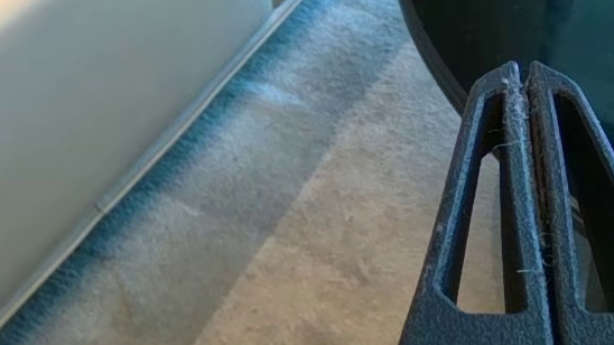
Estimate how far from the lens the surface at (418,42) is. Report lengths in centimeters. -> 57
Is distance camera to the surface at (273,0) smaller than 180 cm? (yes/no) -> yes
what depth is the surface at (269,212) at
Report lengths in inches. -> 41
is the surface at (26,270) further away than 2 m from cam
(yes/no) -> no
